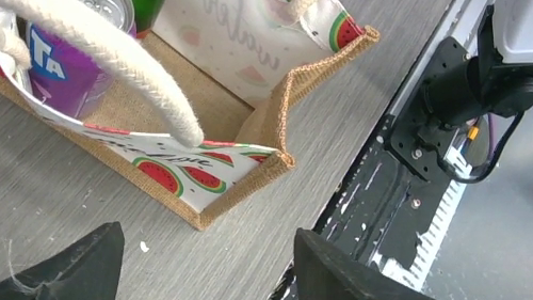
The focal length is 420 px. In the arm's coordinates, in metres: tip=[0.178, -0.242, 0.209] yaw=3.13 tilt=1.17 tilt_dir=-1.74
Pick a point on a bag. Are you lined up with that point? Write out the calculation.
Bag: at (199, 180)
Going straight down, the gripper lands at: (124, 267)
Offset right in the image ≈ 0.038 m
Offset up in the image ≈ 0.056 m
Image right, in the arm's axes = (cos(yaw), sin(yaw)) = (cos(3.13), sin(3.13)) = (-1.000, 0.012)
Image up, in the arm's axes = (-sin(yaw), cos(yaw)) = (-0.012, -1.000)
Move = offset right × image right + offset up × image up = 0.038 × (-1.000, 0.012) + 0.056 × (-0.012, -1.000) = (-0.039, -0.056) m
New position = tip + move = (0.178, -0.242) + (-0.039, -0.056) = (0.139, -0.298) m
Length of the move = √((-0.039)² + (-0.056)²) = 0.068 m
Lined up (within 0.02 m)? 0.068 ≥ 0.02, so no
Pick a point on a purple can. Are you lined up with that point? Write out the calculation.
Purple can: at (67, 81)
Going straight down, the gripper lands at: (124, 267)
Offset right in the image ≈ -0.055 m
Offset up in the image ≈ 0.110 m
Image right, in the arm's axes = (cos(yaw), sin(yaw)) = (cos(3.13), sin(3.13)) = (-1.000, 0.012)
Image up, in the arm's axes = (-sin(yaw), cos(yaw)) = (-0.012, -1.000)
Move = offset right × image right + offset up × image up = -0.055 × (-1.000, 0.012) + 0.110 × (-0.012, -1.000) = (0.054, -0.111) m
New position = tip + move = (0.178, -0.242) + (0.054, -0.111) = (0.232, -0.353) m
Length of the move = √(0.054² + (-0.111)²) = 0.123 m
Lined up (within 0.02 m)? 0.123 ≥ 0.02, so no
